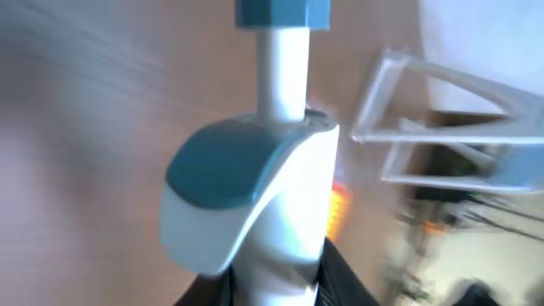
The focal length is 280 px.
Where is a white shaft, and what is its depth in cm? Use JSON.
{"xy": [282, 42], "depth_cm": 5.9}
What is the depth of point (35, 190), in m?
0.15
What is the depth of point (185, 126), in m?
0.22
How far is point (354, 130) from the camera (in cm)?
47.7
